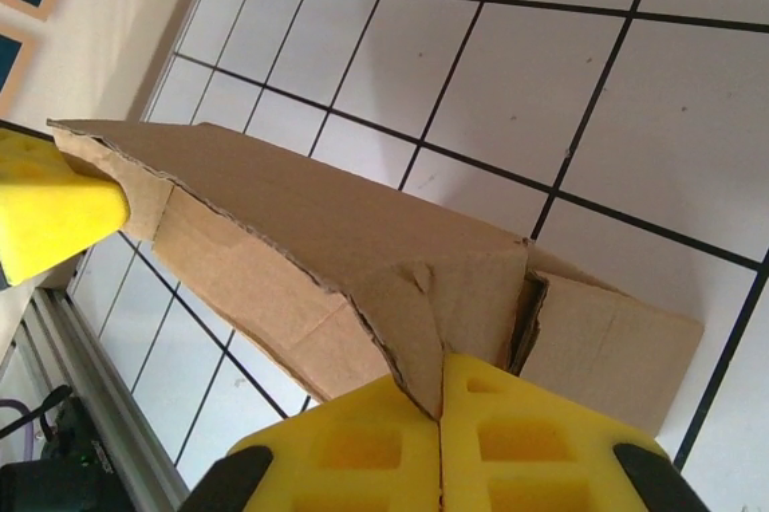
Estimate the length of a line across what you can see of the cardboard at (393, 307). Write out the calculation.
True size ≈ 21.4 cm
Opposite edges: (132, 211), (667, 409)
Size in pixels = √((667 - 132)² + (409 - 211)²) = 570 px
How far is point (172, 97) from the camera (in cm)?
57.2
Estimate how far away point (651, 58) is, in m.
0.260
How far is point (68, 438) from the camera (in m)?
0.493
